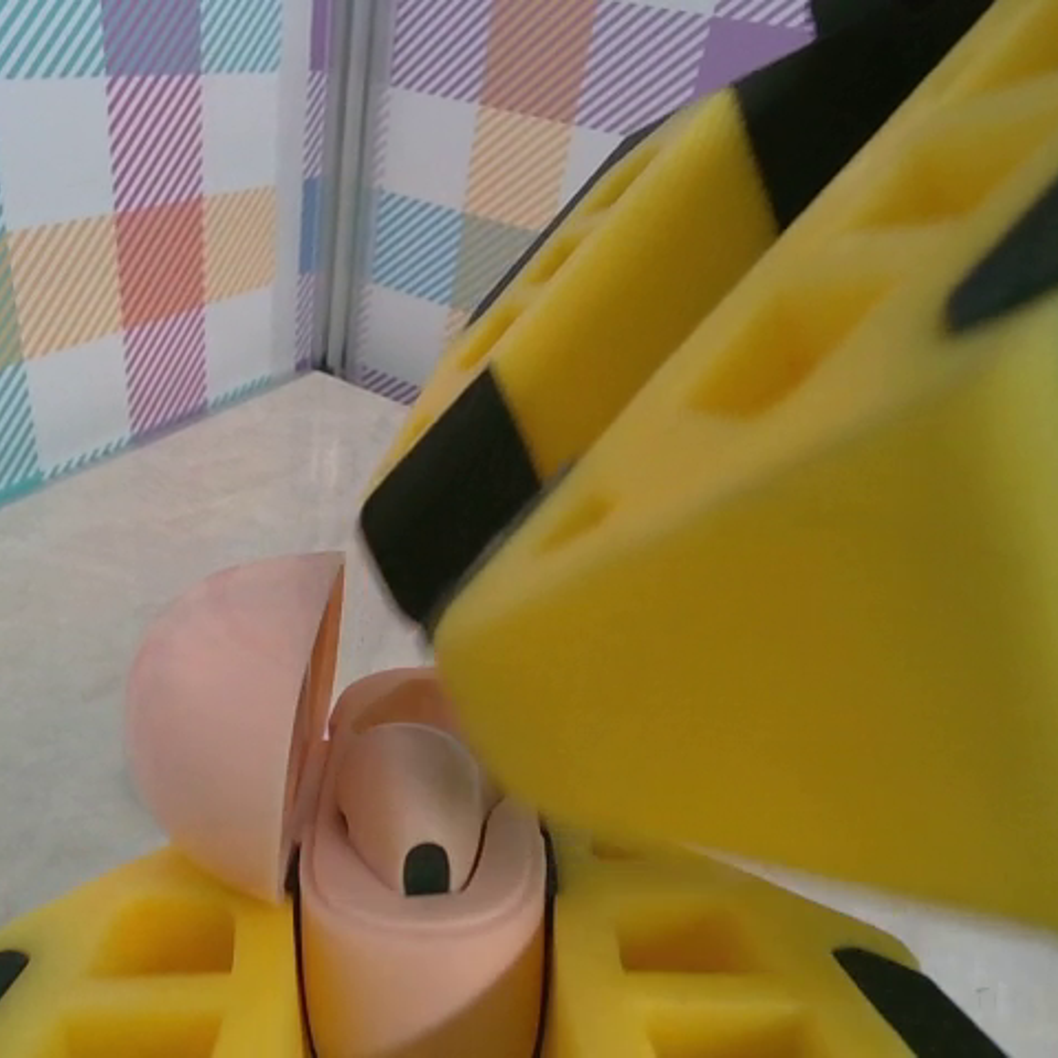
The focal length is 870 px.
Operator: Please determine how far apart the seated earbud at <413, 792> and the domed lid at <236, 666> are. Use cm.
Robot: 1.7 centimeters.
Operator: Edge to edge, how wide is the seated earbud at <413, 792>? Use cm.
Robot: 1.3 centimeters.
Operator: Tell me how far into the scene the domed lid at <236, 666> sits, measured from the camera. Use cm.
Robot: 6.6 centimeters.
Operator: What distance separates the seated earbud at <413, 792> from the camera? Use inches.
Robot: 2.7 inches.
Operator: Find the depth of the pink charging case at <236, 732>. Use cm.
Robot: 6.3 centimeters.
